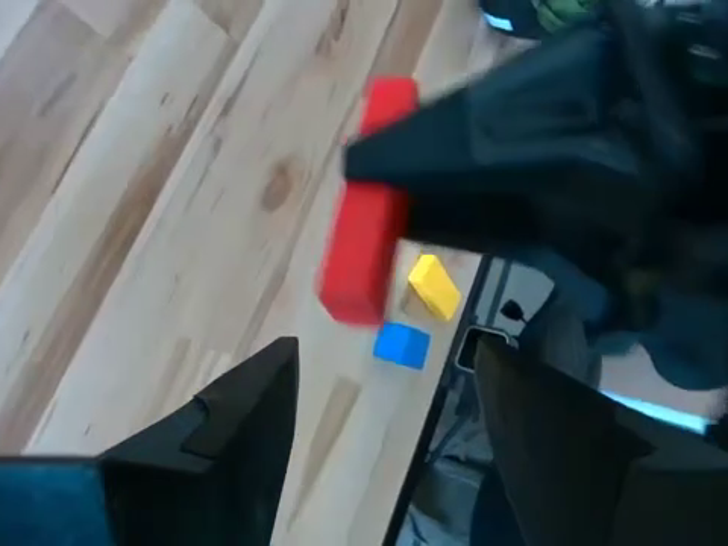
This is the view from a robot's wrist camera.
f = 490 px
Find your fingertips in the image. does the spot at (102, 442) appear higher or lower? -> The spot at (102, 442) is lower in the image.
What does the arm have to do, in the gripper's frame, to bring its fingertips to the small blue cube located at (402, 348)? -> The hand-frame displacement from the fingertips to the small blue cube located at (402, 348) is 3.0 centimeters to the right, 12.9 centimeters down and 24.9 centimeters forward.
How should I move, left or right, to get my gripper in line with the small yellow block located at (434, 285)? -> I'm going with right.
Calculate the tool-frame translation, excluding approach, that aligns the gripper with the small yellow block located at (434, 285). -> Shift 6.2 centimeters to the right and 9.9 centimeters down.
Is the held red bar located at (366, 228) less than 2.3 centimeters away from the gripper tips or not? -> Nope.
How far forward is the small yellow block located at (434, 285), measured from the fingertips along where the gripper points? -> About 30.7 centimeters.
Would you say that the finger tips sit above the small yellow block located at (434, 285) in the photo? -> Nope.
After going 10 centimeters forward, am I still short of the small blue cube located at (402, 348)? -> Yep.
